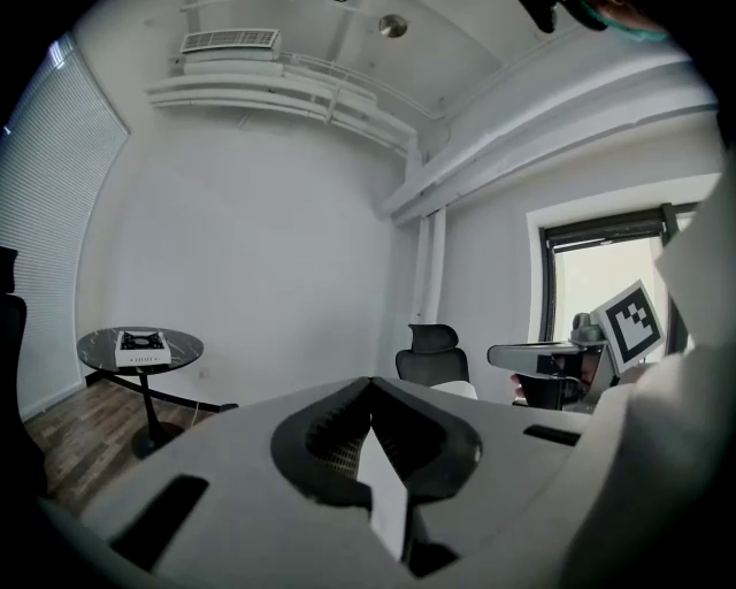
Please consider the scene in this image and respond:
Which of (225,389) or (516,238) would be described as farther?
(225,389)

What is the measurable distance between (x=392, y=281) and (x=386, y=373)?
0.971 m

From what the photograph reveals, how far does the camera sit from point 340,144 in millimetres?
1552

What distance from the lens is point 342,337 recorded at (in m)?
1.542

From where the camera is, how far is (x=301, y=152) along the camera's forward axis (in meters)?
1.393

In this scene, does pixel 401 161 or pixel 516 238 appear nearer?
pixel 516 238

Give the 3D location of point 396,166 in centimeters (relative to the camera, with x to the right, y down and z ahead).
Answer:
(35.7, -155.8, 183.0)

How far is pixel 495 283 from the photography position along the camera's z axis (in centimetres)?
102.7

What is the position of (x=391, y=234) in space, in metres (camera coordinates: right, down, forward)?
(0.260, -0.629, 1.771)

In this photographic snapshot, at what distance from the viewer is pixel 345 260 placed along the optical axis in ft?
5.140

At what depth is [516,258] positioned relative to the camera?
89.2cm

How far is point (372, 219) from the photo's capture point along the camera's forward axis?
1.684 meters

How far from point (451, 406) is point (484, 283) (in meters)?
1.320

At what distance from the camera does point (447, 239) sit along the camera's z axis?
1.506m

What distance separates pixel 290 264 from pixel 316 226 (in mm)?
415

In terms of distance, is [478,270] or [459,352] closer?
[459,352]

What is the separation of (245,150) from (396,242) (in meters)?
1.803
